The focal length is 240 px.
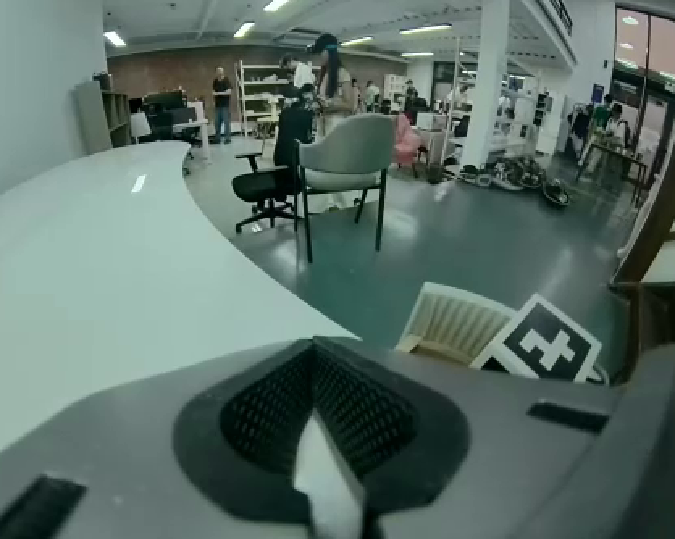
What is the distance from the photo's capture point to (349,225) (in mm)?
1720

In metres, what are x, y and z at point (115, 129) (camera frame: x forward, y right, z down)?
(0.952, -1.326, -0.778)

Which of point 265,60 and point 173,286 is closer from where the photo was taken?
point 173,286

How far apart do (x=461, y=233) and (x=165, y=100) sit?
4021 millimetres

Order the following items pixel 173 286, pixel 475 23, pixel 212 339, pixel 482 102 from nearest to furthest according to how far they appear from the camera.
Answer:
pixel 212 339, pixel 173 286, pixel 482 102, pixel 475 23

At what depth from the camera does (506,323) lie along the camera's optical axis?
0.802ft

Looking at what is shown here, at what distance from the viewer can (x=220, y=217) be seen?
2083 mm

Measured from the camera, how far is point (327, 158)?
990 mm

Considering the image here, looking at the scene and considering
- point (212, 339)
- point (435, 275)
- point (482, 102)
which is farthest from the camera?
point (482, 102)

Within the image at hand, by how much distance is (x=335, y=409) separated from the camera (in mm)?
98

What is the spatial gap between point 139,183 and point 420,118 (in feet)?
13.59

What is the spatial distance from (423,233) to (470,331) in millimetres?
1540

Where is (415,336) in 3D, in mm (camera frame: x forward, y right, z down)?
(297, 94, 82)

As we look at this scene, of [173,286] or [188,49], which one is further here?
[188,49]

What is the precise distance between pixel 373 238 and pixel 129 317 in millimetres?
1544

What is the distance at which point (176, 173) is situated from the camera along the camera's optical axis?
1.065 ft

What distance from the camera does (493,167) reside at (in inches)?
107.52

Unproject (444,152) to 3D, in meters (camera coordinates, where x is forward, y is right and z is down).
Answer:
(3.162, 1.601, -1.630)

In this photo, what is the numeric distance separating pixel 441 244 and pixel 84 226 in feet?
5.67

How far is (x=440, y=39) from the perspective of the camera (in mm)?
3759

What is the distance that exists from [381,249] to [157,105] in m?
3.25

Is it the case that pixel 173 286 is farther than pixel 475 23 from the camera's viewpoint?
No

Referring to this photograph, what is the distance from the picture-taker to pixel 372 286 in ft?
4.15
